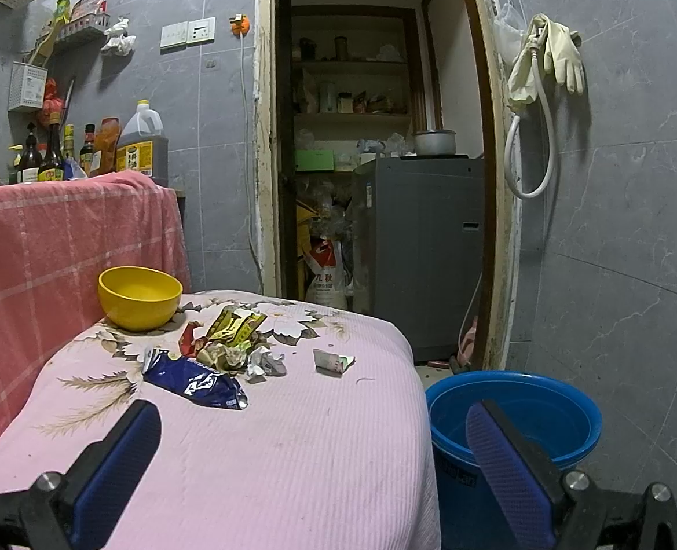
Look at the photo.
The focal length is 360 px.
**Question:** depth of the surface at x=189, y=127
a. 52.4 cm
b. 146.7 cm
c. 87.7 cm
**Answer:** c.

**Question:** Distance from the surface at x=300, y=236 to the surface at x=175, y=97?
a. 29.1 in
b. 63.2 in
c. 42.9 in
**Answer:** c.

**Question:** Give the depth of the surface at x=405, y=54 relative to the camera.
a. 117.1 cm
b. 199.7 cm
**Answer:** b.

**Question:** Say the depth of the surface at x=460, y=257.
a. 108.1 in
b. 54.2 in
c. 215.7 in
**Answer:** b.

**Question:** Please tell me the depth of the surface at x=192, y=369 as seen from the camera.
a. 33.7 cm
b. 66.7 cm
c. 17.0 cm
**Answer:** a.

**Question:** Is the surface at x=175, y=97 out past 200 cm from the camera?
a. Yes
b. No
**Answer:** b.

